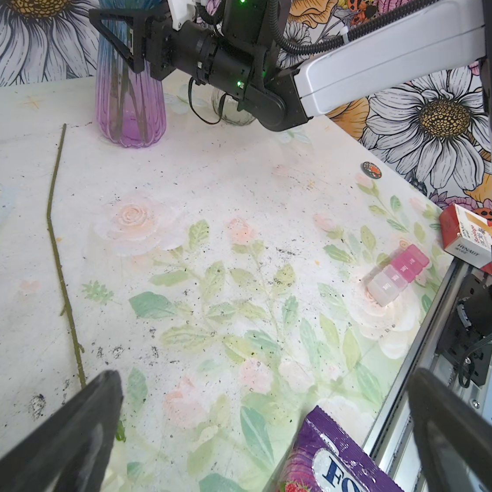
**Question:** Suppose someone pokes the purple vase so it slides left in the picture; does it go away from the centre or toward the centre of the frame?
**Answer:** away from the centre

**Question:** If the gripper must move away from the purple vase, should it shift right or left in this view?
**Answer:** right

